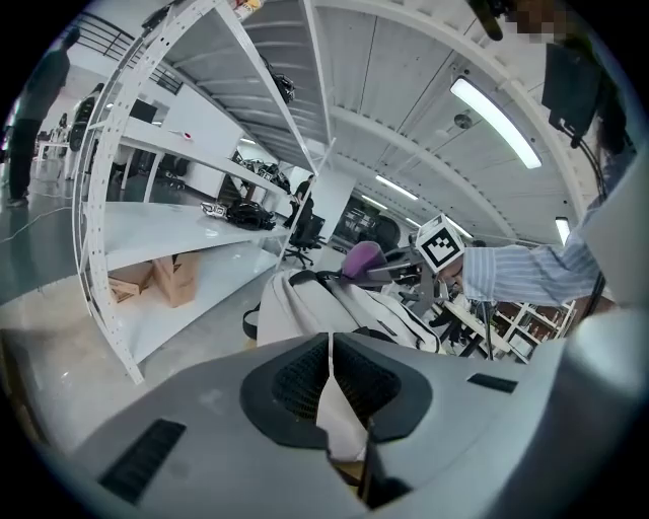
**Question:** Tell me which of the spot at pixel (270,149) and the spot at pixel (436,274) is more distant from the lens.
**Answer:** the spot at pixel (270,149)

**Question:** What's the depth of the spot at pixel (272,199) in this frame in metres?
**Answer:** 2.04 m

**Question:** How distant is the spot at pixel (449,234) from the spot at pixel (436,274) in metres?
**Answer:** 0.07 m

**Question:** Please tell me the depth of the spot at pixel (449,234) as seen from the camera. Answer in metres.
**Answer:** 0.21 m

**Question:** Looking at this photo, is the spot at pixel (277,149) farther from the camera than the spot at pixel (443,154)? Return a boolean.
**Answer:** false

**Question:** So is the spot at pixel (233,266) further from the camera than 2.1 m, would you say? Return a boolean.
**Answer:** false

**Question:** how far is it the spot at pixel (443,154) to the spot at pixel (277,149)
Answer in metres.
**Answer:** 2.69 m

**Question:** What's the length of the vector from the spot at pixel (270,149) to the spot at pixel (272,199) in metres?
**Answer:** 0.69 m

